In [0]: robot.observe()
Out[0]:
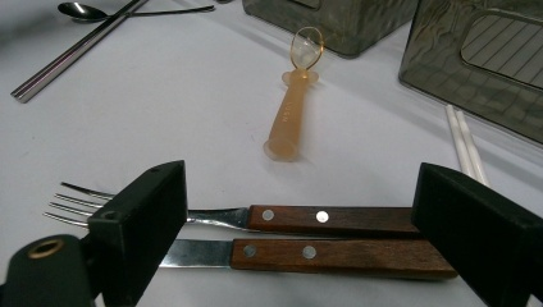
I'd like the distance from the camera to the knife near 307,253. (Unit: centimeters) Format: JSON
{"result_cm": 12.4}
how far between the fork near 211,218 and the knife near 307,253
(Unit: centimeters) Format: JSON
{"result_cm": 5.4}
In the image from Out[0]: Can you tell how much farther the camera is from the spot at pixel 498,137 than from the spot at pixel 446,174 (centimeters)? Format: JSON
{"result_cm": 8.3}
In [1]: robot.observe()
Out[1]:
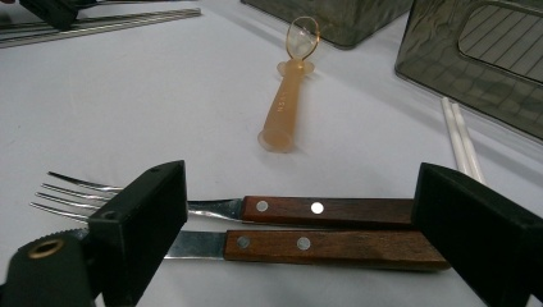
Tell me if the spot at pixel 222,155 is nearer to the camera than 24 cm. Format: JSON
{"result": true}
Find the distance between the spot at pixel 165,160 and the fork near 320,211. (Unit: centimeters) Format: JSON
{"result_cm": 9.9}
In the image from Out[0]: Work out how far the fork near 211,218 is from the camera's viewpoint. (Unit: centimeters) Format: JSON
{"result_cm": 14.6}
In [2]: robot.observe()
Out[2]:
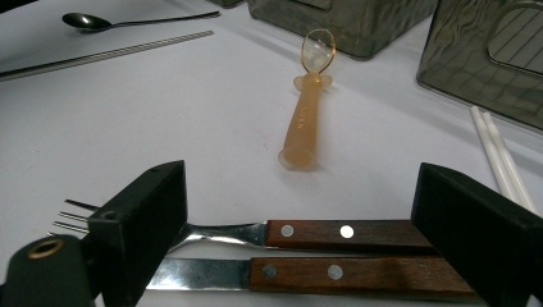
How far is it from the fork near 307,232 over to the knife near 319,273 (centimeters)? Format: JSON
{"result_cm": 1.9}
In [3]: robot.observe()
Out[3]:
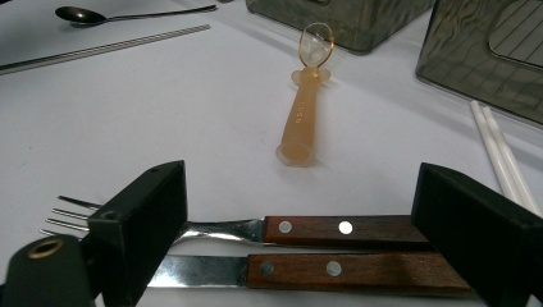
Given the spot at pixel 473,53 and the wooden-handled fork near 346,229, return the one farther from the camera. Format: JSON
{"result": "spot at pixel 473,53"}
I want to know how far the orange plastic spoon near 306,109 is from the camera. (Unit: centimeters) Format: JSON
{"result_cm": 17.0}
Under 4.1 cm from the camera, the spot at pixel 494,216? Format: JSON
{"result": false}
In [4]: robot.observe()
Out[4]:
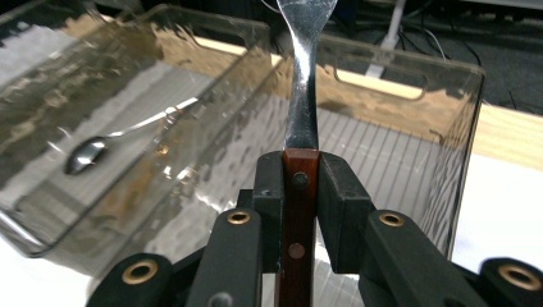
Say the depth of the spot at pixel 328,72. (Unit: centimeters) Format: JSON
{"result_cm": 27.9}
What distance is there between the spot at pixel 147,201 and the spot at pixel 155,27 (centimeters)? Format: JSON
{"result_cm": 23.8}
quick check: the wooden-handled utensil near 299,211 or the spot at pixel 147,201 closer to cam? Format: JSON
{"result": "wooden-handled utensil near 299,211"}
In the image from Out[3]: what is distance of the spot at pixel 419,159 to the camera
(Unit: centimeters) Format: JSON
{"result_cm": 15.0}
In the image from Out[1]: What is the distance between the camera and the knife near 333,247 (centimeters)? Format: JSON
{"result_cm": 12.1}
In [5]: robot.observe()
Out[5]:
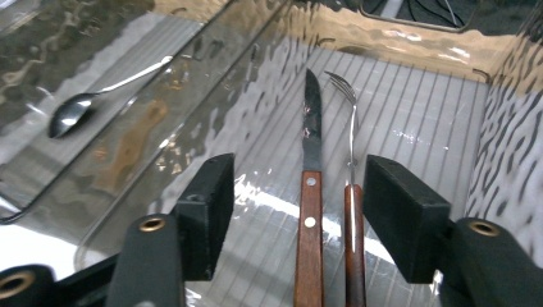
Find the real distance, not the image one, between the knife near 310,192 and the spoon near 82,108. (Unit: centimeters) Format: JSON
{"result_cm": 21.6}
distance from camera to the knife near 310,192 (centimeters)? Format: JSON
{"result_cm": 17.6}
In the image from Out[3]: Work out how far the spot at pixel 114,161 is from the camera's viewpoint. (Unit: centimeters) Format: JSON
{"result_cm": 17.8}
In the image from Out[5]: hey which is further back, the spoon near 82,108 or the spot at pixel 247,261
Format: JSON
{"result": "spoon near 82,108"}
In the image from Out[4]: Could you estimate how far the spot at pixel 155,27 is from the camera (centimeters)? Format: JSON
{"result_cm": 34.2}
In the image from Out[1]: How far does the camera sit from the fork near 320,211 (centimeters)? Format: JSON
{"result_cm": 13.3}
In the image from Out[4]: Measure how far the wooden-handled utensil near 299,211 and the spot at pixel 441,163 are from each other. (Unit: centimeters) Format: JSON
{"result_cm": 19.2}
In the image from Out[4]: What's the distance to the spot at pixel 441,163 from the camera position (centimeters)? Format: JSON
{"result_cm": 23.0}
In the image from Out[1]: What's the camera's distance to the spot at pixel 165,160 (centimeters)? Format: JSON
{"result_cm": 17.0}
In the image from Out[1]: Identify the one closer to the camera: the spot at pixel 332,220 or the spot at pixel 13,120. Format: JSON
{"result": "spot at pixel 332,220"}
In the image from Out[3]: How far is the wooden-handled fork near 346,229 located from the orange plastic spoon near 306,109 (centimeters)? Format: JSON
{"result_cm": 7.8}
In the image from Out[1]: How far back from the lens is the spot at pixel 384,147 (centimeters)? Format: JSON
{"result_cm": 16.3}
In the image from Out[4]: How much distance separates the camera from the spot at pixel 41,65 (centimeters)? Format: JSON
{"result_cm": 27.4}
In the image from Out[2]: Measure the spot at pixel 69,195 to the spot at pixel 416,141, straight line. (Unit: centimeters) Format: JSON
{"result_cm": 21.3}
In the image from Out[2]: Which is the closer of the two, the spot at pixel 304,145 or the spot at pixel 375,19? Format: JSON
{"result": "spot at pixel 304,145"}
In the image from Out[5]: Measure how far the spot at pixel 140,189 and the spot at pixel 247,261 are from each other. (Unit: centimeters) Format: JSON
{"result_cm": 8.1}
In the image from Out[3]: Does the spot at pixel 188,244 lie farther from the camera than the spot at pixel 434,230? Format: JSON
{"result": true}
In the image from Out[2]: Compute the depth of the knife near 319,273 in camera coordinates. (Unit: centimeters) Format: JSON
{"result_cm": 11.4}
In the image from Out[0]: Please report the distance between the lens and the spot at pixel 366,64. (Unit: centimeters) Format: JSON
{"result_cm": 22.3}
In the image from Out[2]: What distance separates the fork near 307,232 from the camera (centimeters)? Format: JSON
{"result_cm": 12.6}
